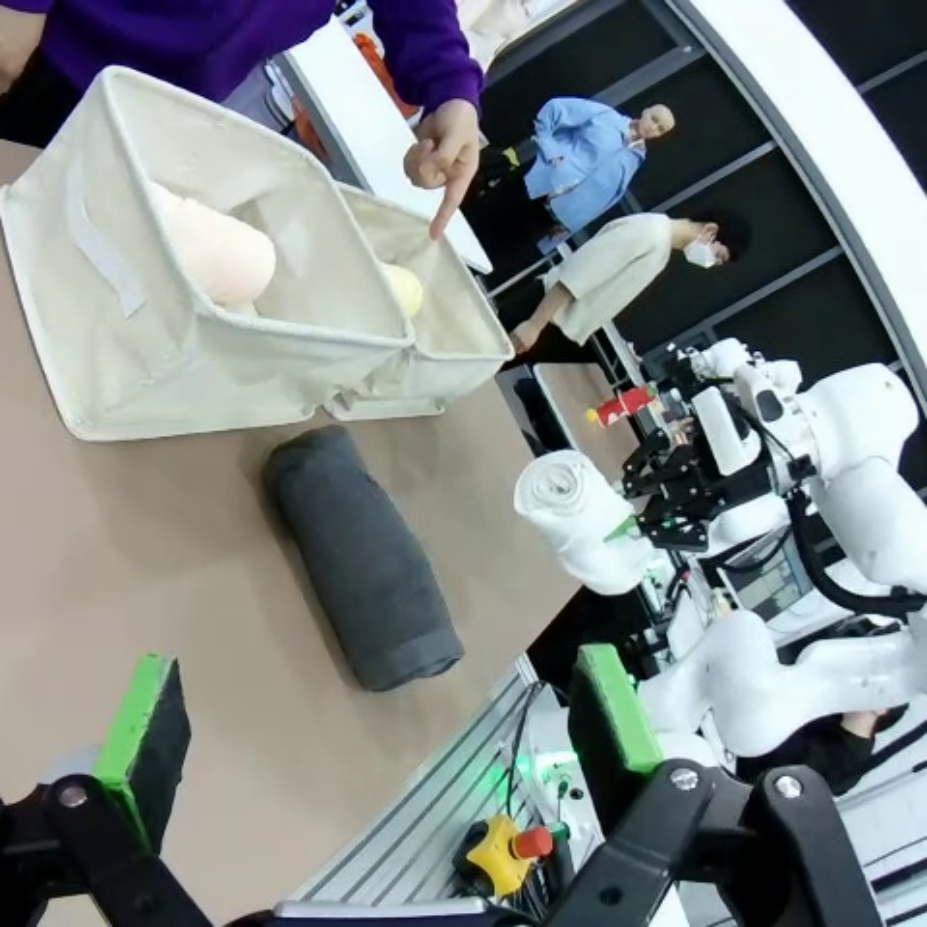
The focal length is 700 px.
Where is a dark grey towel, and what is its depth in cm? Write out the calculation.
Position in the image: (364, 559)
Opposite edges: (306, 435), (419, 676)
Span in the image = sqrt((419 - 306)^2 + (676 - 435)^2) = 266 px
True span ≈ 19.8 cm
Depth = focal length * true span / span in the image = 700 * 19.8 / 266 = 52.1 cm
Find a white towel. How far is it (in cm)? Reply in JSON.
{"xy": [561, 497], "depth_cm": 62.0}
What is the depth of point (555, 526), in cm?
62.6
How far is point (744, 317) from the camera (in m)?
3.686
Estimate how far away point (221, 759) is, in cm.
39.5
